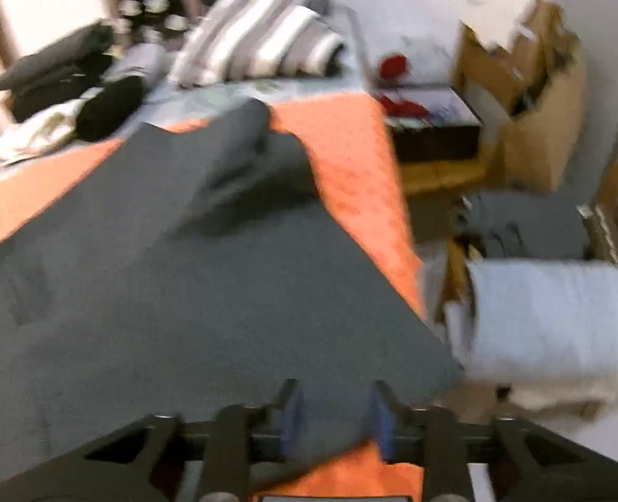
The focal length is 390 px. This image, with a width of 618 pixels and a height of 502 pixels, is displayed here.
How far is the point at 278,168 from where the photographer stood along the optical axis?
32.3 cm

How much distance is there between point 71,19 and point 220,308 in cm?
135.9

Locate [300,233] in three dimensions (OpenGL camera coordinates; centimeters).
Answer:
(-0.8, 1.5, -33.5)

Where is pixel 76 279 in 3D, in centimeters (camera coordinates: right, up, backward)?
(-22.6, -2.1, -33.0)

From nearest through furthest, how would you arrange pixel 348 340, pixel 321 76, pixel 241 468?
pixel 241 468 < pixel 348 340 < pixel 321 76

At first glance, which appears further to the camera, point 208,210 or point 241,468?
point 208,210

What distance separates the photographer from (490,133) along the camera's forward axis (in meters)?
0.995

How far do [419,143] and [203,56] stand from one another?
55.9cm

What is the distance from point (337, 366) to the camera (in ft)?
0.809

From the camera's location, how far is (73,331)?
0.286 meters

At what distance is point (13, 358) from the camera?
11.05 inches

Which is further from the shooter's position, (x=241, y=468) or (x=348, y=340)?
(x=348, y=340)

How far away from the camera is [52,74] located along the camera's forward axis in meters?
0.620

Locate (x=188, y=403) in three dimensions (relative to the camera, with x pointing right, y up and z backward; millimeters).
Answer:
(-82, -100, -239)

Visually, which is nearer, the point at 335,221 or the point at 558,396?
the point at 335,221

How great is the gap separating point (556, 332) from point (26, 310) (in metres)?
0.670

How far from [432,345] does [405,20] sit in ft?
3.797

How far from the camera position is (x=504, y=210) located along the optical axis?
70.3 cm

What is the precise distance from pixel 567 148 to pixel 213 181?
2.817ft

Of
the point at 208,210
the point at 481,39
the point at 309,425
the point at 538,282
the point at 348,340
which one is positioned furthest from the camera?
the point at 481,39

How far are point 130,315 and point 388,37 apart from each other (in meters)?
1.164

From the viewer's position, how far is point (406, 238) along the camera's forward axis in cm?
33.5

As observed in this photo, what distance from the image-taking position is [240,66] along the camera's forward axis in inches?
24.28
